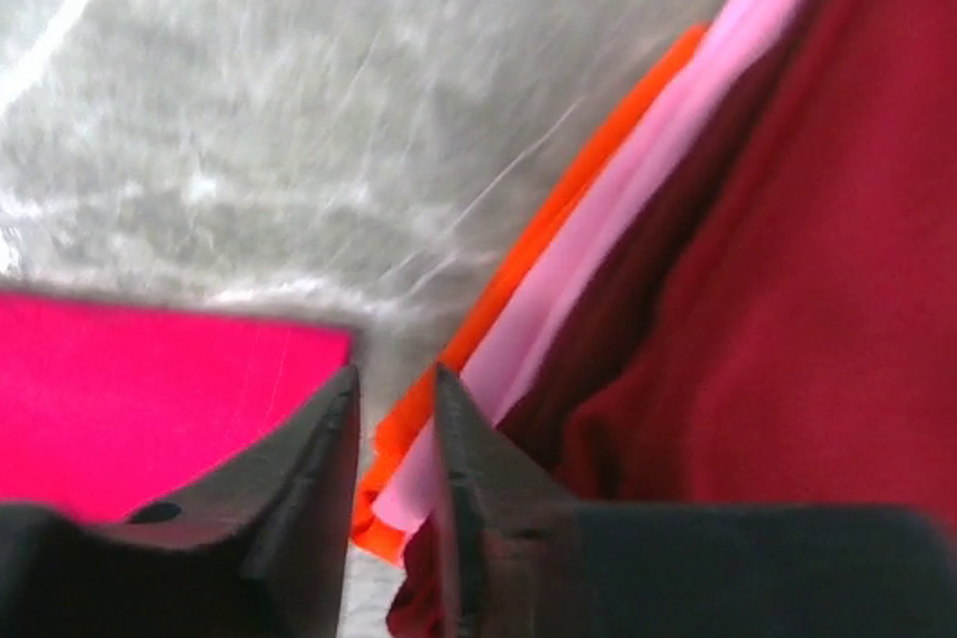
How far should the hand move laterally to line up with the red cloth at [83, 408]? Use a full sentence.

Centering the tool tip on the red cloth at [83, 408] calls for a sideways translation of 7.4 centimeters left.

